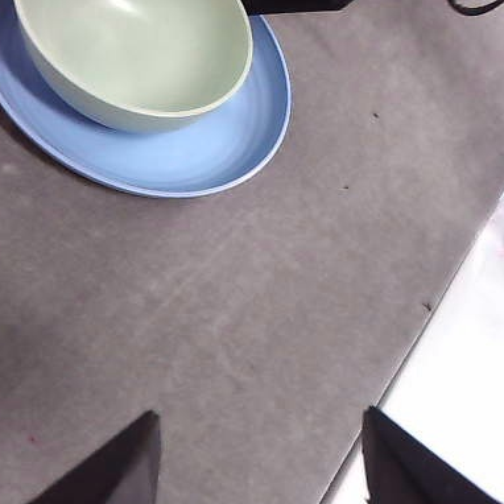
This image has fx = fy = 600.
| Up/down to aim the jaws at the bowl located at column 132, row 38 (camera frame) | up |
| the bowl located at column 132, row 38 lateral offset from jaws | 89 mm to the left |
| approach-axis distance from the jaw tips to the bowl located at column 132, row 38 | 332 mm |
